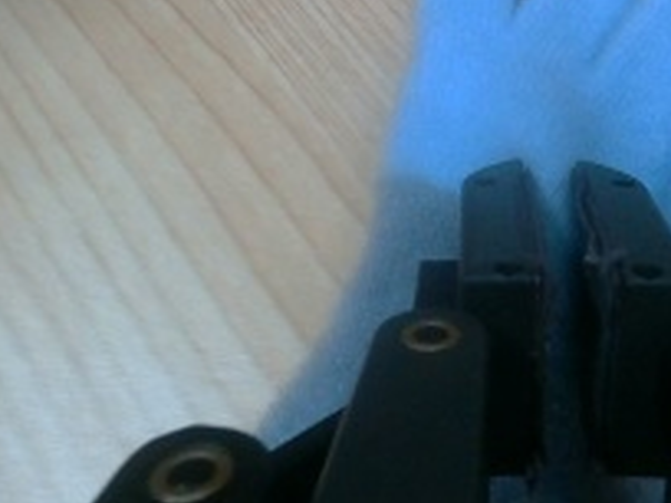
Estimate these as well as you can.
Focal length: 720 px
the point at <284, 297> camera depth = 0.119 m.
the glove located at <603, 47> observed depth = 0.103 m.
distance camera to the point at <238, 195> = 0.128 m.
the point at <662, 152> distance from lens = 0.092 m.
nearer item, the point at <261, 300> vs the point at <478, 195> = The point at <478, 195>.
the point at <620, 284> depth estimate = 0.069 m.
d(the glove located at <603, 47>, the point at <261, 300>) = 0.067 m.
